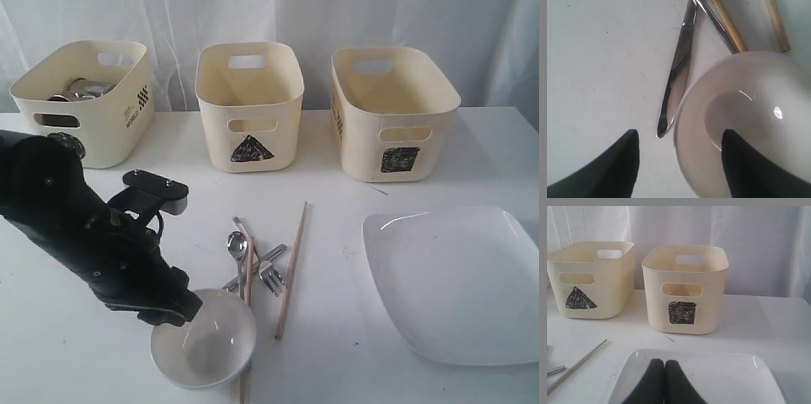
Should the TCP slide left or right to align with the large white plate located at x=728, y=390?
right
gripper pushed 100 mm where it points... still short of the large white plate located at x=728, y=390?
yes
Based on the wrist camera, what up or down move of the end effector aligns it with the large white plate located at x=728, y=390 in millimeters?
down 175 mm
